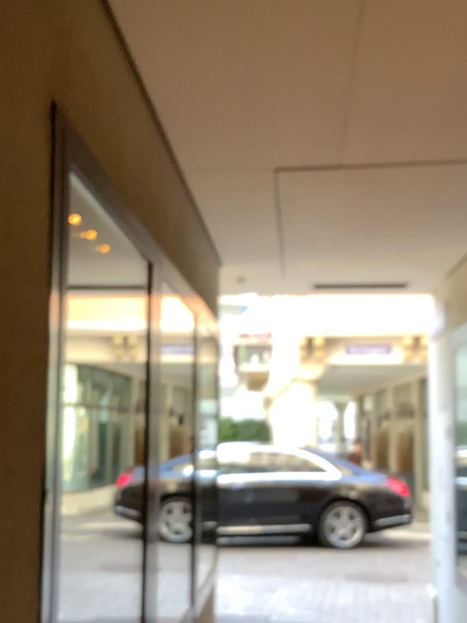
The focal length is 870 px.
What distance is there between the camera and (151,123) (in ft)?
10.2

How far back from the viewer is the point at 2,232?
1513mm

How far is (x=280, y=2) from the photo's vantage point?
227 cm

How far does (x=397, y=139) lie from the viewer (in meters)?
3.31

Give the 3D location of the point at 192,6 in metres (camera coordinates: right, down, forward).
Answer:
(-0.11, -0.78, 2.30)

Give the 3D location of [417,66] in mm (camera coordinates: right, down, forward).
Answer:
(540, -718, 2656)

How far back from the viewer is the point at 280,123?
10.3ft

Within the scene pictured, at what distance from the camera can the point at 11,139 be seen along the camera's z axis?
1560 mm

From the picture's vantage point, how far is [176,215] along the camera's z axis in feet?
11.8

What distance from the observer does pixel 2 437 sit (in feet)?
4.91

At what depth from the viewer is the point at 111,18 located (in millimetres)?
2374

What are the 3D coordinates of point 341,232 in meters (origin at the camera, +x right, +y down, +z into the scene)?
(0.60, -0.44, 4.97)
